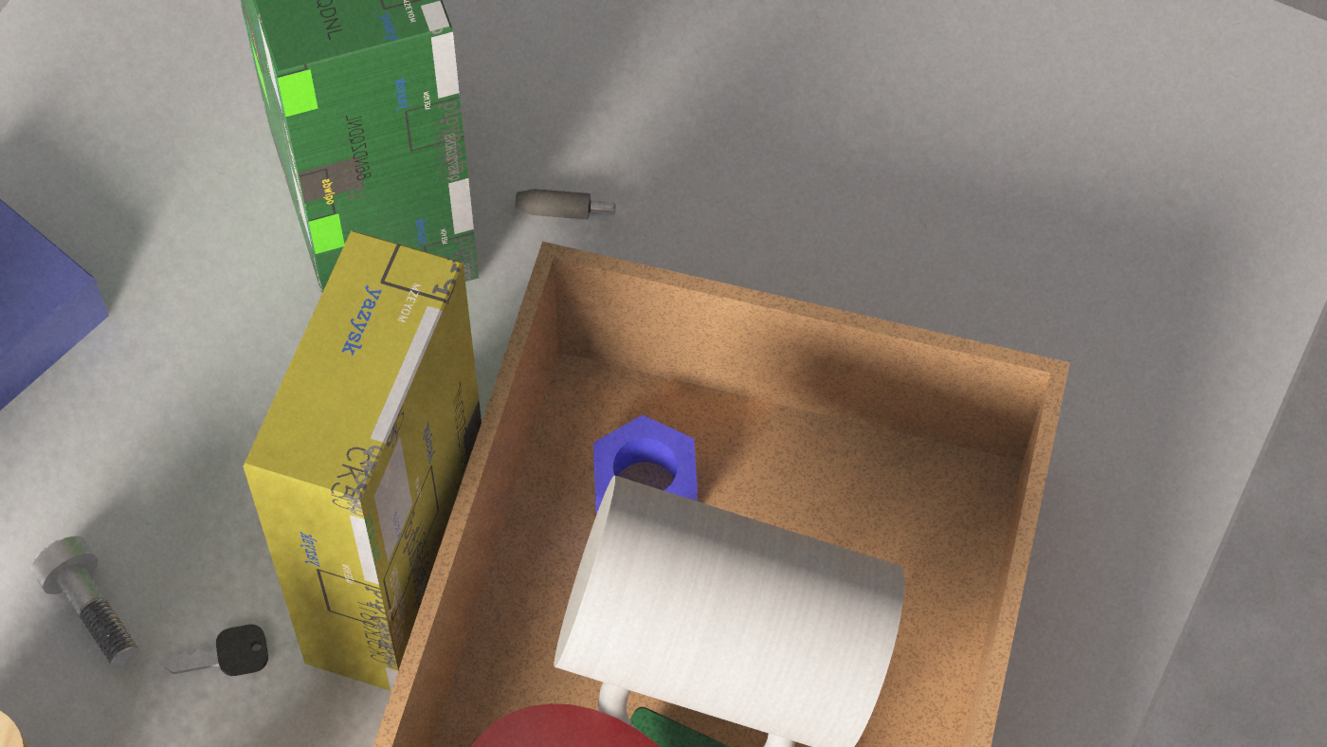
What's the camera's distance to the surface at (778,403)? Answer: Its depth is about 95.9cm.
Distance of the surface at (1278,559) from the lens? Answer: I'd estimate 176.0cm.
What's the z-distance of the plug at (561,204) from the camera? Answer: Approximately 99.5cm.
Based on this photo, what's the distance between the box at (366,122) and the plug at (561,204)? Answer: Approximately 14.1cm.
